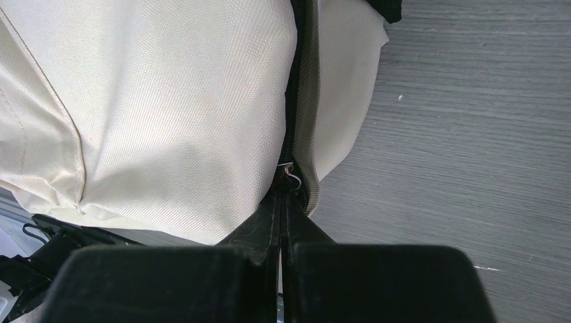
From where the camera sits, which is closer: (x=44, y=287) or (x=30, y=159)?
(x=30, y=159)

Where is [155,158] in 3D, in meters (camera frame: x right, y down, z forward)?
(-0.070, -0.002, 0.155)

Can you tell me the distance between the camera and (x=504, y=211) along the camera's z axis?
0.20 metres

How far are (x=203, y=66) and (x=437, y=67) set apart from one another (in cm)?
13.0

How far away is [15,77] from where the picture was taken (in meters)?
0.18

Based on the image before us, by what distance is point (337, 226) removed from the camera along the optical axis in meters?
0.27

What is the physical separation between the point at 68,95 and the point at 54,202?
8.0cm

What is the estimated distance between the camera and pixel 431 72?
0.17 m

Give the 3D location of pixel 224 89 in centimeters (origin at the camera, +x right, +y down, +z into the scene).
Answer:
(-2.5, -3.0, 11.8)

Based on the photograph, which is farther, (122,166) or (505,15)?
(122,166)

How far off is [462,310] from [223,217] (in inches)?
4.78

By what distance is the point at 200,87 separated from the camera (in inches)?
4.86

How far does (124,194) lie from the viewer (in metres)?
0.17

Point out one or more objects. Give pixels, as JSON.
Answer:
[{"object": "black zipper band", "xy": [297, 81]}]

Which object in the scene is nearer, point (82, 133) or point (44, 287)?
point (82, 133)

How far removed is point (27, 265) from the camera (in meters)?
0.46

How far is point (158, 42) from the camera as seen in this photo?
0.405ft

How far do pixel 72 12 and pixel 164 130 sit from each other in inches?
2.97
